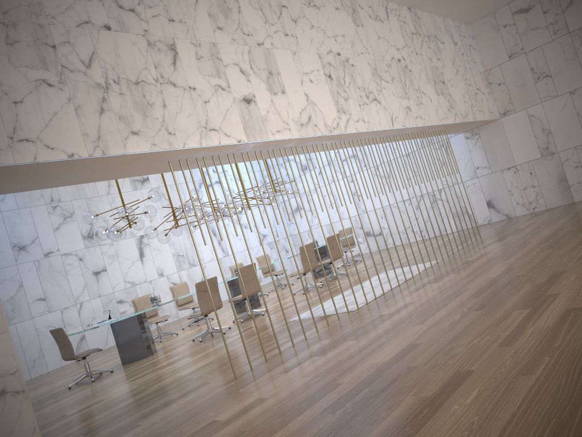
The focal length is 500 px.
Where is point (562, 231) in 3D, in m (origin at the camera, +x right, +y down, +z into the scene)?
(4.47, 0.22, 8.30)

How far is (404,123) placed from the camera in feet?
29.3

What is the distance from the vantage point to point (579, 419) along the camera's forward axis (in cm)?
250

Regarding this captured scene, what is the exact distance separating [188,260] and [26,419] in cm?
1103

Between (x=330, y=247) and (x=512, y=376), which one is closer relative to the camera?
(x=512, y=376)

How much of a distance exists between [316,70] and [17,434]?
578 cm

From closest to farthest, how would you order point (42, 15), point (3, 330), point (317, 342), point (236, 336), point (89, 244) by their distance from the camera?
point (3, 330)
point (42, 15)
point (317, 342)
point (236, 336)
point (89, 244)

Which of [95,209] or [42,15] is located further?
[95,209]

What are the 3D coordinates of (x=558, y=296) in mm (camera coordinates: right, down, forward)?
(2494, 727, 4692)

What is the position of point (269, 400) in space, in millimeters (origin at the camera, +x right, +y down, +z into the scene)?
(-182, 1559, 4313)

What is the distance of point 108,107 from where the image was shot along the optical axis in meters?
4.75

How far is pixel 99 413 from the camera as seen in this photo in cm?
579

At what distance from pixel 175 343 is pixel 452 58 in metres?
8.53

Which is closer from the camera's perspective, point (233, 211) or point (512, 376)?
point (512, 376)

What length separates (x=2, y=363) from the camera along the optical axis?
3621mm

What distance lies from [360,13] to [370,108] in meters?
1.86

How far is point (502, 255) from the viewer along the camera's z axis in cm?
789

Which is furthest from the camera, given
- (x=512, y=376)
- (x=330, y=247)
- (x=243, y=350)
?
(x=330, y=247)

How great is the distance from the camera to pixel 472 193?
13493 mm

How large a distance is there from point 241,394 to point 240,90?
3.49 meters

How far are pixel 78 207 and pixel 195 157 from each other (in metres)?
7.94

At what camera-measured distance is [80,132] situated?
14.7 feet

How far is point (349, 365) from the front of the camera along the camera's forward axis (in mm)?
4627
